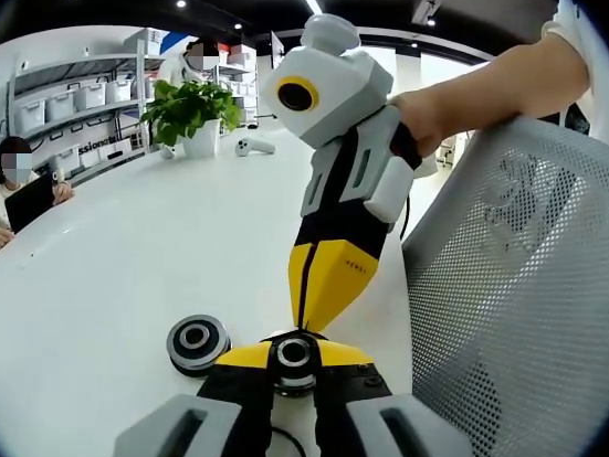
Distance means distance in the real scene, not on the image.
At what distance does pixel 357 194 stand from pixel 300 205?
0.226 m

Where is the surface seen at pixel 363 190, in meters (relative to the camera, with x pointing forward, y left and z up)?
(0.117, -0.030, 0.020)

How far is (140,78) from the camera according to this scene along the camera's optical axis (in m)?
1.564

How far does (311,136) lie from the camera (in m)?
0.154

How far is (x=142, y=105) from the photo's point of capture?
1711mm

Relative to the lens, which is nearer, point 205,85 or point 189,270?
point 189,270

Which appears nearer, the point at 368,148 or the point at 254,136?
the point at 368,148

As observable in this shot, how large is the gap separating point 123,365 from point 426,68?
629.1cm

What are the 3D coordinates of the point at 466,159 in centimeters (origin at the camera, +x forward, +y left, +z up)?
(19.5, -17.1, 7.4)

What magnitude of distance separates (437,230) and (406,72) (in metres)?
5.887

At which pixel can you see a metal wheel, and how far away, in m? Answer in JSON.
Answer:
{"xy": [293, 357], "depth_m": 0.118}

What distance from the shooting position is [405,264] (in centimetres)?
23.8

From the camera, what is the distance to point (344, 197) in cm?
12.9

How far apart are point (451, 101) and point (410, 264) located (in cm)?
17.1

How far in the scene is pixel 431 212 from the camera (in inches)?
9.15

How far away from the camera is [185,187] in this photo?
0.449m

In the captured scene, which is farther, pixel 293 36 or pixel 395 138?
pixel 293 36

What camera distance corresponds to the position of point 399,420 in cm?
4.6
